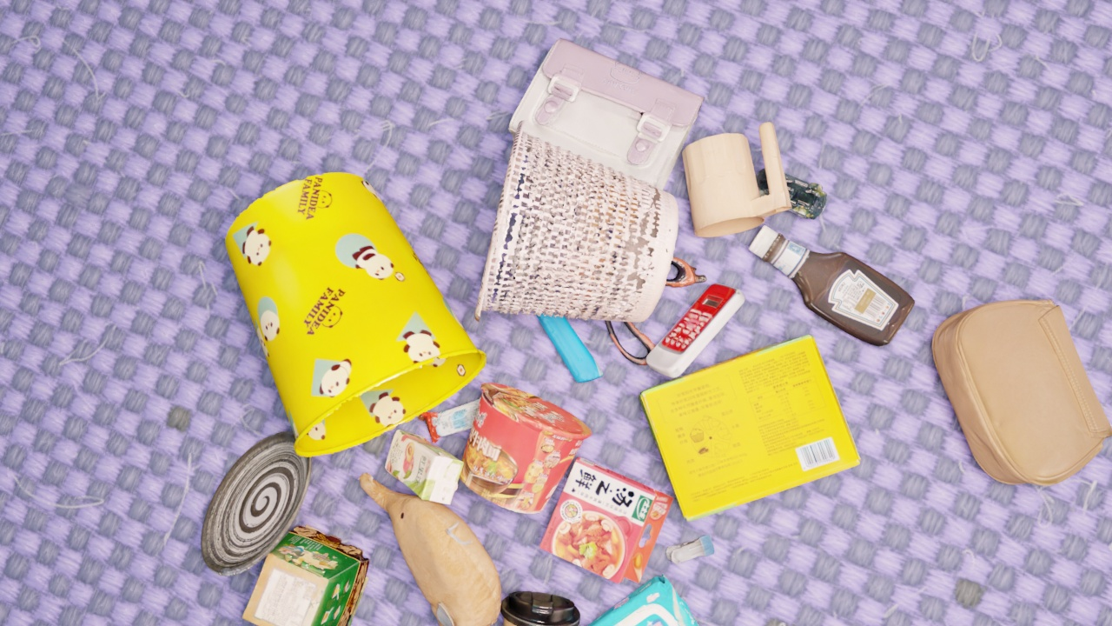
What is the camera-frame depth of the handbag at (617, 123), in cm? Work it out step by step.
Edge pixels: (528, 85), (682, 148)
True size parallel to the image plane ≈ 20.1 cm
Size in the image = √((682 - 528)² + (148 - 85)²) = 166 px
Focal length ≈ 800 px
Depth = focal length × true size / size in the image = 800 × 20.1 / 166 = 96.9 cm
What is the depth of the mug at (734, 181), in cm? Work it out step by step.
Edge pixels: (724, 133), (745, 231)
True size parallel to the image plane ≈ 11.8 cm
Size in the image = √((745 - 724)² + (231 - 133)²) = 100 px
Depth = focal length × true size / size in the image = 800 × 11.8 / 100 = 94.4 cm
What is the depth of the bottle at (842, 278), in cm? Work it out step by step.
Edge pixels: (755, 236), (900, 325)
True size parallel to the image plane ≈ 20.4 cm
Size in the image = √((900 - 755)² + (325 - 236)²) = 170 px
Depth = focal length × true size / size in the image = 800 × 20.4 / 170 = 96.0 cm
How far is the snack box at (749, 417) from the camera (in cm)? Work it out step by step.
Edge pixels: (662, 461), (838, 400)
True size parallel to the image plane ≈ 21.7 cm
Size in the image = √((838 - 662)² + (461 - 400)²) = 186 px
Depth = focal length × true size / size in the image = 800 × 21.7 / 186 = 93.3 cm
